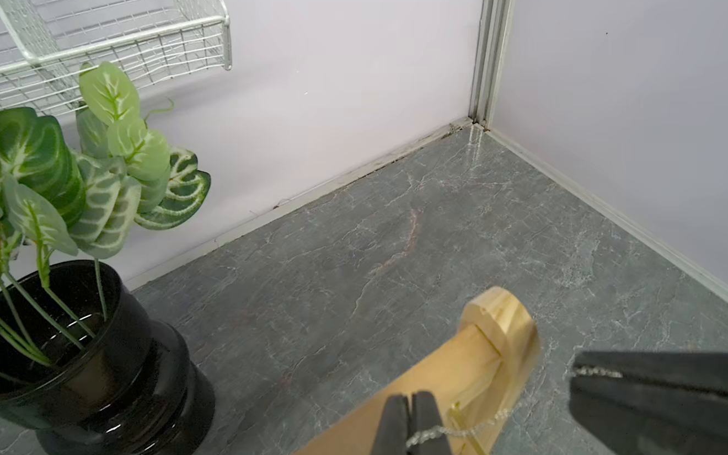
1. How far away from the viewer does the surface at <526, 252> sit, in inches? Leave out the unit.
19.0
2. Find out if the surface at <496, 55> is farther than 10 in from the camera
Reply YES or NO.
YES
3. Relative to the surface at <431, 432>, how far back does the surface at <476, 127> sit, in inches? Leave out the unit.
23.1
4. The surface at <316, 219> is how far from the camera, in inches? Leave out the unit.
21.7
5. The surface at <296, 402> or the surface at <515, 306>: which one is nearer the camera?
surface at <515, 306>
